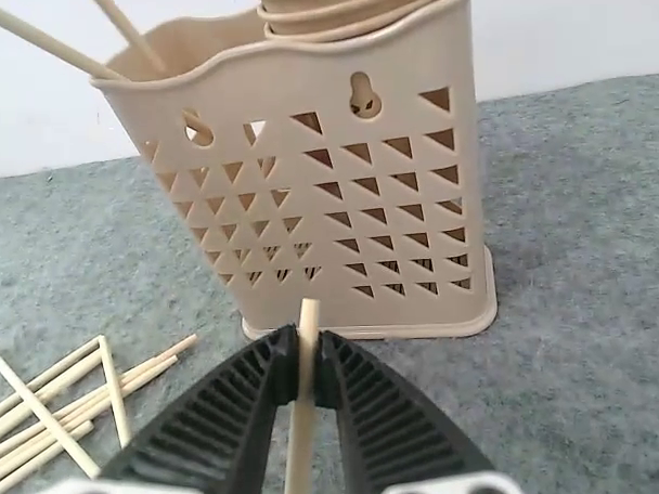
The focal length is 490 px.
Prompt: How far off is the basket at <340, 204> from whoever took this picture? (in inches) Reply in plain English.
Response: Relative to the camera, the basket at <340, 204> sits at a depth of 8.0 in.

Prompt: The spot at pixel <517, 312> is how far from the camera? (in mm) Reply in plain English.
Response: The spot at pixel <517, 312> appears at a camera distance of 245 mm.

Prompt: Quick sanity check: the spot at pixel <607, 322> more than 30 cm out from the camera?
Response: no

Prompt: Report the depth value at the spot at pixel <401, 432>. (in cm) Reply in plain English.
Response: The camera sees the spot at pixel <401, 432> at a depth of 9.0 cm.

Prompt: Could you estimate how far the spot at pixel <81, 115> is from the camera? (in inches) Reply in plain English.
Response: From where the picture was taken, the spot at pixel <81, 115> is about 22.3 in away.

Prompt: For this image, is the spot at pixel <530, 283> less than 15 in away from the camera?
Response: yes

